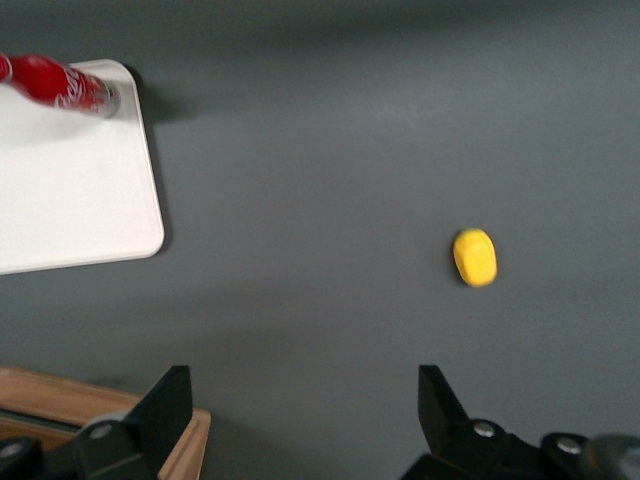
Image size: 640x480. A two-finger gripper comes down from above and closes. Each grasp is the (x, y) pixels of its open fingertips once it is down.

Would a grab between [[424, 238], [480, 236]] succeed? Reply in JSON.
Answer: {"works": false, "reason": "finger_hits_object"}

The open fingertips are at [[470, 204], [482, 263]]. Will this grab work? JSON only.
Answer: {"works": false, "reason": "finger_hits_object"}

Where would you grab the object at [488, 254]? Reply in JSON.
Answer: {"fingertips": [[449, 278], [492, 233]]}

